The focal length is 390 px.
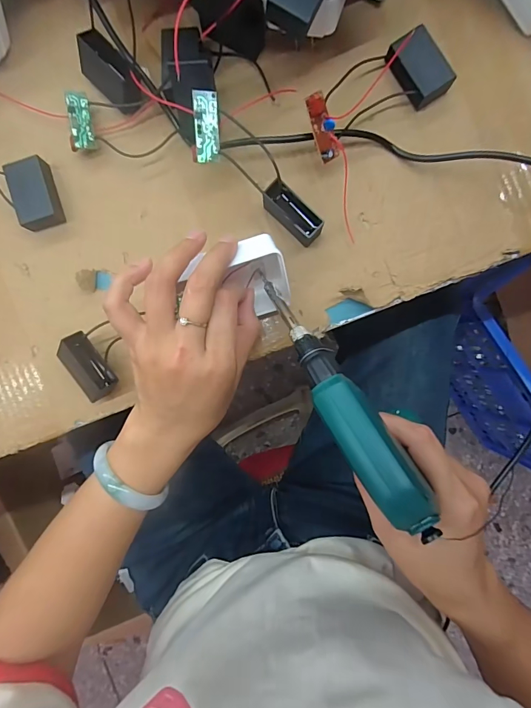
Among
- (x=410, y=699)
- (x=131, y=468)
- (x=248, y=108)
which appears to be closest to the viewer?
(x=410, y=699)

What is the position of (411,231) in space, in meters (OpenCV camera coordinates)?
(0.116, -0.097, 0.309)

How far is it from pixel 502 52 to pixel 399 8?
8.8 centimetres

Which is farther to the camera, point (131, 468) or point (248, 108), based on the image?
point (248, 108)

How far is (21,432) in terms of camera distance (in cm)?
31.4

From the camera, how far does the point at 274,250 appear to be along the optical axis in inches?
10.18

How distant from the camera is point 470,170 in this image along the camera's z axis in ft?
1.008

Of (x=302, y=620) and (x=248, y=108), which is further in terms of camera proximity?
(x=248, y=108)

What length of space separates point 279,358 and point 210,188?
2.519 ft

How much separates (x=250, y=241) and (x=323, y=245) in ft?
0.241

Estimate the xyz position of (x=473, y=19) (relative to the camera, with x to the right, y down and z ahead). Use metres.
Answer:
(0.162, -0.261, 0.303)

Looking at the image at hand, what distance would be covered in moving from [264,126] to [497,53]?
190 millimetres

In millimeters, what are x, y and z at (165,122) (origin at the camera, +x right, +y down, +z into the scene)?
(-79, -184, 308)

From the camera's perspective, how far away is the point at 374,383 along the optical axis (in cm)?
46.6

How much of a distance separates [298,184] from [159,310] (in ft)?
0.529

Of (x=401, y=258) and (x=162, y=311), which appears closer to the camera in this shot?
(x=162, y=311)

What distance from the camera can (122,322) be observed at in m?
0.242

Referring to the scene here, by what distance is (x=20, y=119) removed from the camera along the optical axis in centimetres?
30.9

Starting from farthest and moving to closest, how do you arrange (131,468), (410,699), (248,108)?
(248,108) → (131,468) → (410,699)

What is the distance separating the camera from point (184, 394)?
0.244 metres

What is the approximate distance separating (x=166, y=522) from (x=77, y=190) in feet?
1.205

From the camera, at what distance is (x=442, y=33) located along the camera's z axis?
0.997 feet

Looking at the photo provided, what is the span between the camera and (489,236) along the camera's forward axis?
30.9 centimetres
